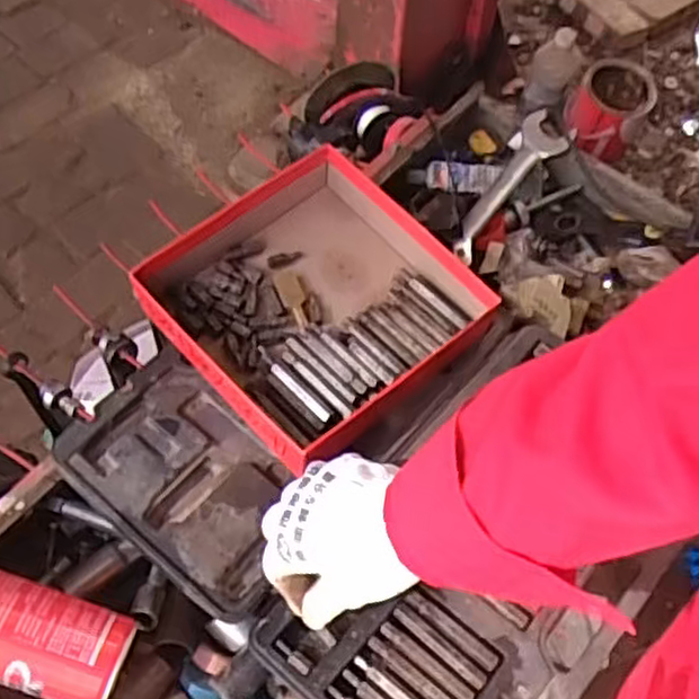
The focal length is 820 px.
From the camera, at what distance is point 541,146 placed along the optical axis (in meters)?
0.778

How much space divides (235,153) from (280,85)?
0.195 meters

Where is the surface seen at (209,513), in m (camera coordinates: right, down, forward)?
(-0.100, 0.117, 0.583)

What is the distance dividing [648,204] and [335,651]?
0.512 m

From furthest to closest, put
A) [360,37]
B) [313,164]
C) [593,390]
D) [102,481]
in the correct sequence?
[360,37], [313,164], [102,481], [593,390]

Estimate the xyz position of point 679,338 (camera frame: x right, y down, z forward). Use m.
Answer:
(0.143, -0.005, 0.355)

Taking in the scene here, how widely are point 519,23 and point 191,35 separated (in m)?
0.698

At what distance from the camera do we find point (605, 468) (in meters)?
0.376

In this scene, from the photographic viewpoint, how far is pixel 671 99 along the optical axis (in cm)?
175.0

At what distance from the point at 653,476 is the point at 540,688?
0.700ft

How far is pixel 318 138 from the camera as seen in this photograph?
2.614 ft

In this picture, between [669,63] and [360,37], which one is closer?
[360,37]

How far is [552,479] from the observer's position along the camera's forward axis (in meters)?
0.390

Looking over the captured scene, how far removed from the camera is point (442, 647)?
1.747 ft

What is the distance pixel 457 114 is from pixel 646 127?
1032mm

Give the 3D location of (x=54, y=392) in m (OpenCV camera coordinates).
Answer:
(-0.245, 0.036, 0.685)

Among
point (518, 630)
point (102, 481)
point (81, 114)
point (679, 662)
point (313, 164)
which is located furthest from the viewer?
point (81, 114)

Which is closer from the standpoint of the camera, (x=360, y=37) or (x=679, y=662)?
(x=679, y=662)

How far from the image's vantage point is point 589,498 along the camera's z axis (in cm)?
38.4

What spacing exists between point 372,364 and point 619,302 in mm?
250

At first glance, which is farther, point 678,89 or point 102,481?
point 678,89

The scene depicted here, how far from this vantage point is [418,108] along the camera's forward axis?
0.844 metres

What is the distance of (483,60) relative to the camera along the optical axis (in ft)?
5.617
